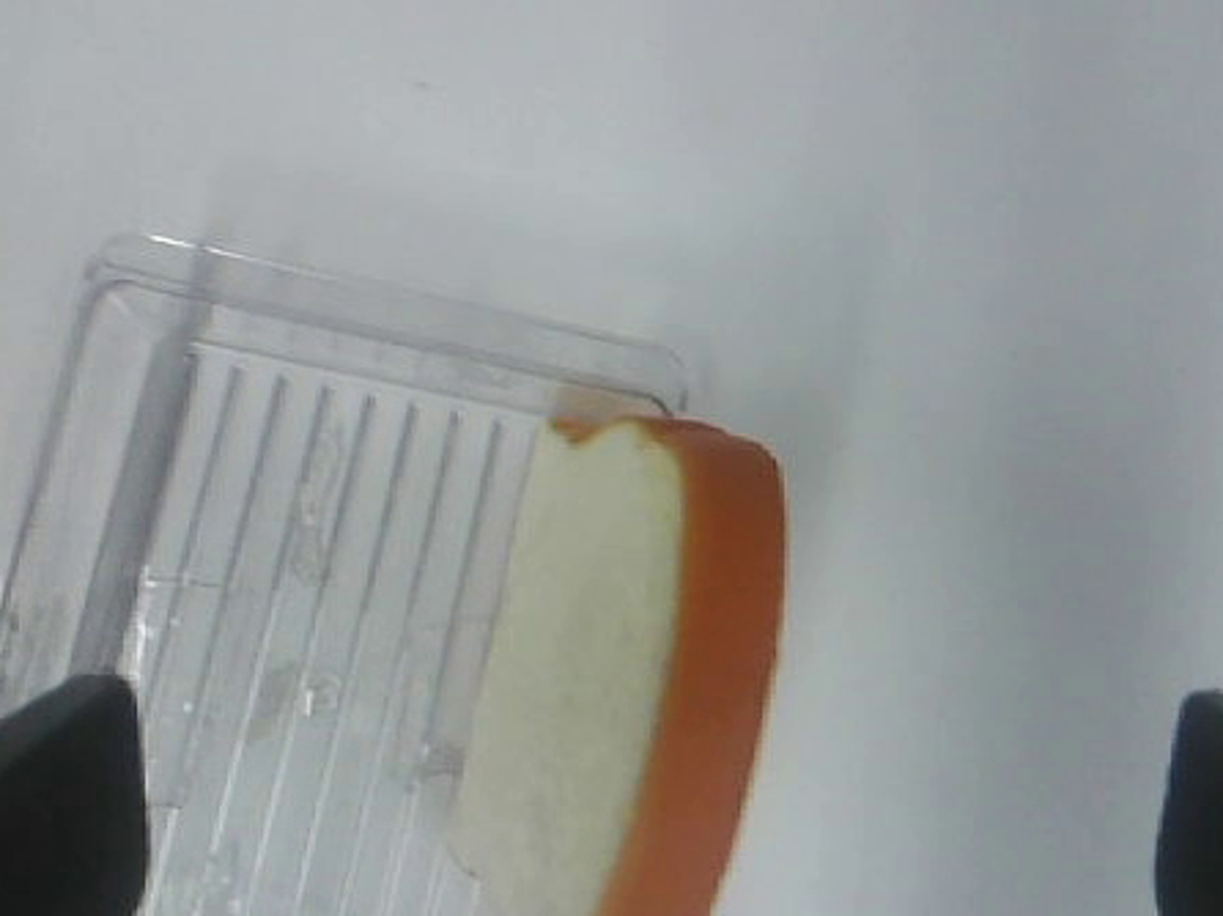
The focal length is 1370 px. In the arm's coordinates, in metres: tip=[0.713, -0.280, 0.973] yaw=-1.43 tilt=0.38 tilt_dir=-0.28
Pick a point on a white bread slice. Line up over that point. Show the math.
White bread slice: pixel (632, 648)
Going straight down, the gripper lands at: (498, 537)
Gap right in the picture ≈ 0.015 m
Gap up in the picture ≈ -0.008 m
Picture right, in the arm's axes = (cos(yaw), sin(yaw)) = (cos(-1.43), sin(-1.43)) = (0.140, -0.990)
Picture up, in the arm's axes = (-sin(yaw), cos(yaw)) = (0.990, 0.140)
Move = gap right × picture right + gap up × picture up = 0.015 × (0.140, -0.990) + (-0.008) × (0.990, 0.140) = (-0.006, -0.016) m
Target = tip + move = (0.713, -0.280) + (-0.006, -0.016) = (0.707, -0.296) m
Distance to move = √((-0.006)² + (-0.016)²) = 0.017 m
Lined up to begin with (within 0.02 m)? 0.017 < 0.02, so yes
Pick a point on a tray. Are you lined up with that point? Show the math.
Tray: pixel (286, 462)
Going straight down, the gripper lands at: (498, 537)
Gap right in the picture ≈ -0.053 m
Gap up in the picture ≈ 0.019 m
Picture right, in the arm's axes = (cos(yaw), sin(yaw)) = (cos(-1.43), sin(-1.43)) = (0.140, -0.990)
Picture up, in the arm's axes = (-sin(yaw), cos(yaw)) = (0.990, 0.140)
Move = gap right × picture right + gap up × picture up = -0.053 × (0.140, -0.990) + 0.019 × (0.990, 0.140) = (0.011, 0.055) m
Target = tip + move = (0.713, -0.280) + (0.011, 0.055) = (0.724, -0.225) m
Distance to move = √(0.011² + 0.055²) = 0.056 m
Lined up (within 0.02 m)? 0.056 ≥ 0.02, so no
